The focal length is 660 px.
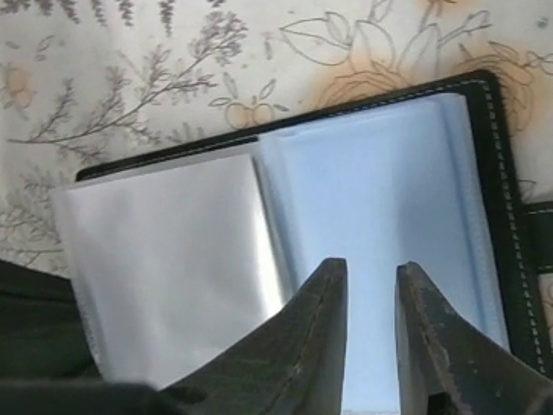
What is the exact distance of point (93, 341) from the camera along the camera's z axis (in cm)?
22.3

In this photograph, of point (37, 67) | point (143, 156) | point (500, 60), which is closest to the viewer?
point (500, 60)

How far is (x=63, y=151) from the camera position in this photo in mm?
276

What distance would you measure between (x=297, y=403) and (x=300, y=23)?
6.54 inches

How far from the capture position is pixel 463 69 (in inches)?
7.52

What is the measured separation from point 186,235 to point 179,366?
0.04 meters

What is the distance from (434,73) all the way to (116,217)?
127 mm

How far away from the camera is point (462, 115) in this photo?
182 mm

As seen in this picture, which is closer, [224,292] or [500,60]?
[500,60]

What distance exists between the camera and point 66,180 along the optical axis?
277 mm

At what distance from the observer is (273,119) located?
22.7cm

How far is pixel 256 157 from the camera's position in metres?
0.22

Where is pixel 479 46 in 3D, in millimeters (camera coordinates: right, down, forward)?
(60, -48, 188)

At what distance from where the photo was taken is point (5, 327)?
0.651 feet

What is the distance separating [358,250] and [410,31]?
0.231 feet

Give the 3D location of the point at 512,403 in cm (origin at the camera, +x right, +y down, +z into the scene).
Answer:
(2.5, 2.1, 6.8)

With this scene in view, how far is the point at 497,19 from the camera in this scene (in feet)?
0.60

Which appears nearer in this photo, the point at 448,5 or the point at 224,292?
the point at 448,5

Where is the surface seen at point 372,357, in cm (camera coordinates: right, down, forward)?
(3.2, 4.9, 21.4)

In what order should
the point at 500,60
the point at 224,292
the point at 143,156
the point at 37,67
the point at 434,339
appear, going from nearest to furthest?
the point at 434,339 < the point at 500,60 < the point at 224,292 < the point at 143,156 < the point at 37,67

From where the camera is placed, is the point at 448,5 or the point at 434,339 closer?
the point at 434,339

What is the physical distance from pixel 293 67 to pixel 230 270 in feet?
0.23
